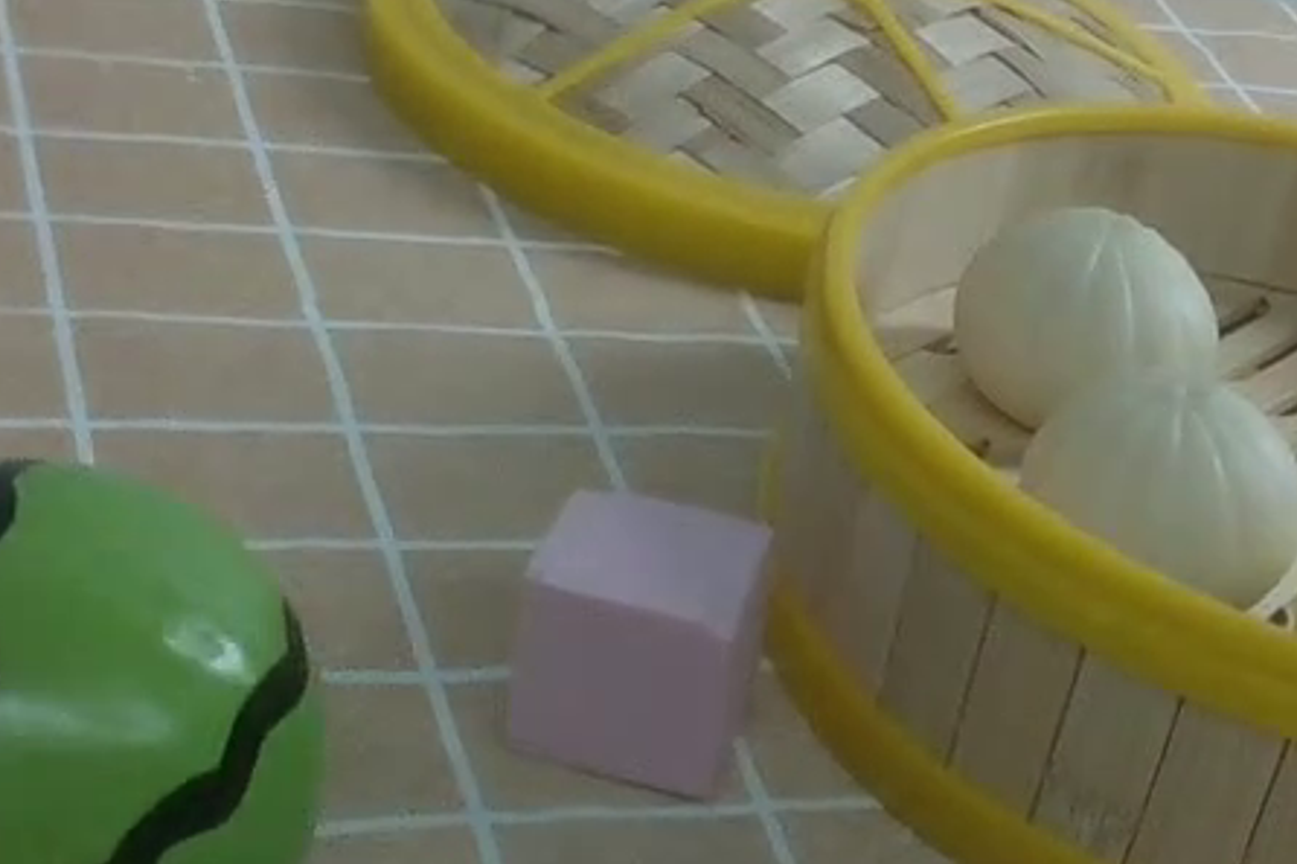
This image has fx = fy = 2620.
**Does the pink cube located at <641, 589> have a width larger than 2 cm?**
Yes

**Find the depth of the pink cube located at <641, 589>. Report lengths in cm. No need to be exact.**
~42 cm

